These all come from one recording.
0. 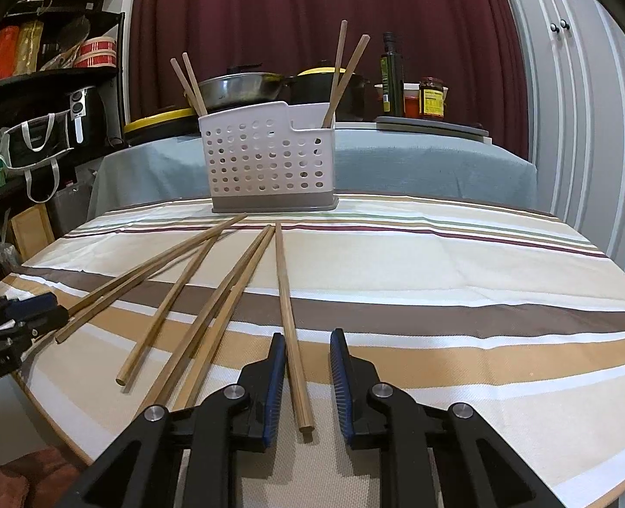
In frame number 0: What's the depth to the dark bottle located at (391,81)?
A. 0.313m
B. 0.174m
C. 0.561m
C

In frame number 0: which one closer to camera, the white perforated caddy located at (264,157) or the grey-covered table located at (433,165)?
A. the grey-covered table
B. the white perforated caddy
B

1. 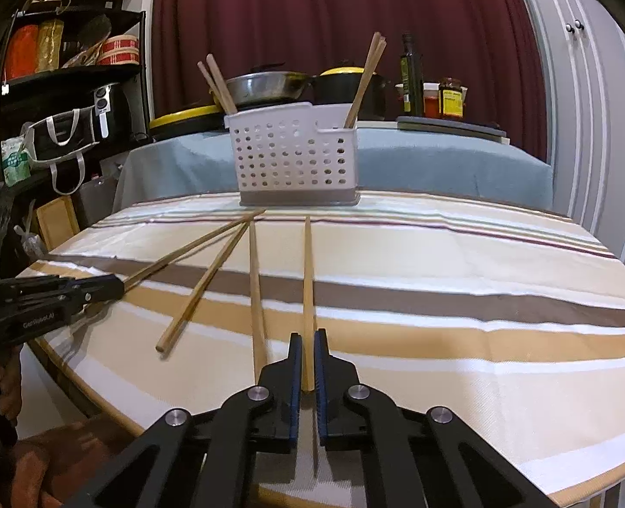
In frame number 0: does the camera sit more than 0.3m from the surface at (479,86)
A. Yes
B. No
A

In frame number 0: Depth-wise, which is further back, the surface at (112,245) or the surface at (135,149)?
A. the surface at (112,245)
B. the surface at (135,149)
B

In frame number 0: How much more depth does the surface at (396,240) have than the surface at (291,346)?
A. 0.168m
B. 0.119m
B

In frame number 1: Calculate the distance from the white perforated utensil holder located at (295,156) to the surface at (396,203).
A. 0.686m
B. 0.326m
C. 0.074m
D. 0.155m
D

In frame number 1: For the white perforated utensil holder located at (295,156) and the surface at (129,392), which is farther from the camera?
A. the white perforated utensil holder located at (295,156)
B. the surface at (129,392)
A

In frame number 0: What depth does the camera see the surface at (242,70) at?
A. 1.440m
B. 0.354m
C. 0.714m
C

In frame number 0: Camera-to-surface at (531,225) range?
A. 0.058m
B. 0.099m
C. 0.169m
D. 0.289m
D

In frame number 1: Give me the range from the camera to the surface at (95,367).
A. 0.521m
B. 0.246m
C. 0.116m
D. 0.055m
C

